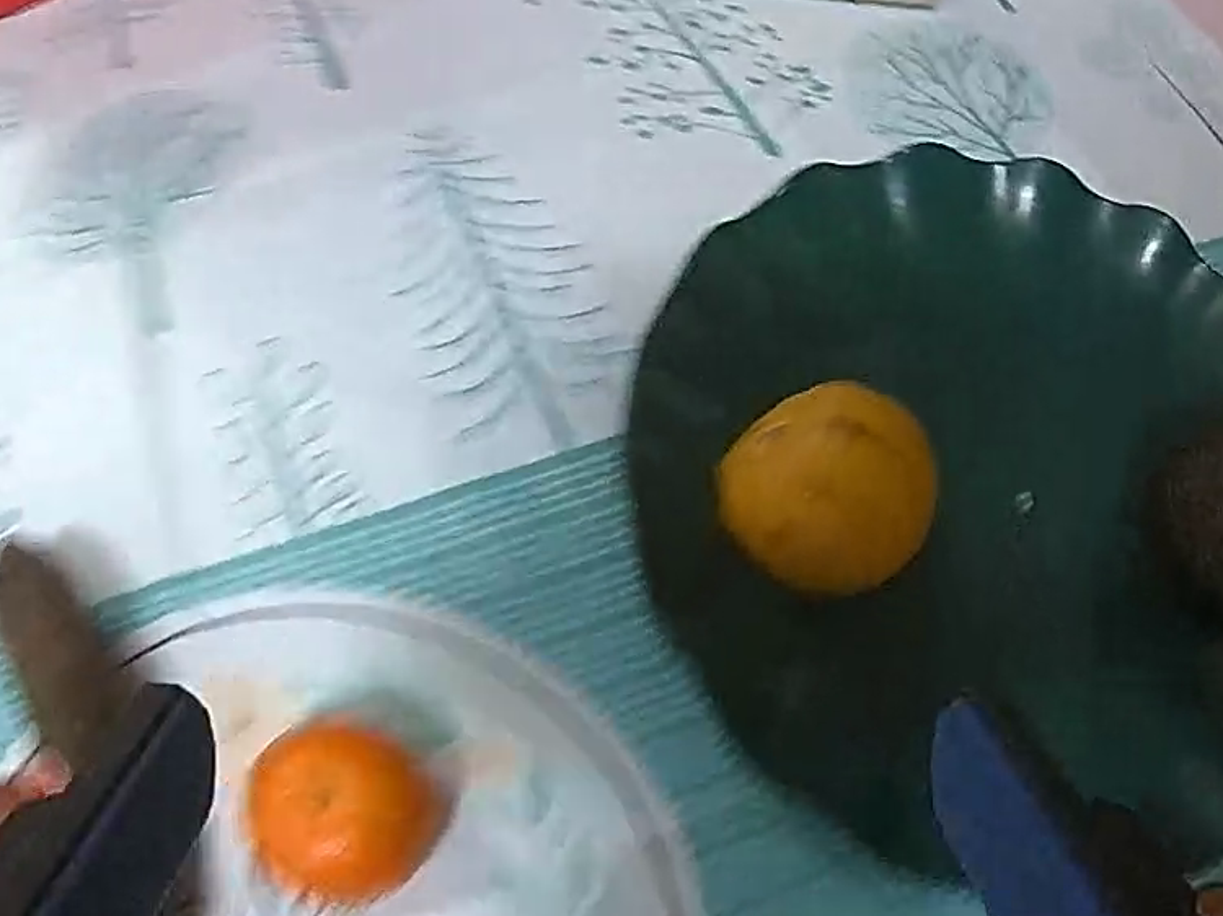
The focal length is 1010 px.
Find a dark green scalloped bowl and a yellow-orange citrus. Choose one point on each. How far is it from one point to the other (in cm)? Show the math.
Dark green scalloped bowl: pixel (977, 206), depth ≈ 31.0 cm
Yellow-orange citrus: pixel (827, 483), depth ≈ 22.6 cm
Gap in the image plane ≈ 11.7 cm
Depth gap = 31.0 − 22.6 = 8.4 cm
Distance = √(gap in the image plane² + depth gap²) = √(11.7² + 8.4²) = 14.4 cm
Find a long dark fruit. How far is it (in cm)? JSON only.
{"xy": [46, 647], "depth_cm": 22.6}
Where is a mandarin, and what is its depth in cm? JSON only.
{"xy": [338, 805], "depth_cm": 20.7}
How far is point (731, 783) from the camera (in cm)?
24.1
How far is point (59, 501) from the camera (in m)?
0.281
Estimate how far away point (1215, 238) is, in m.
0.332
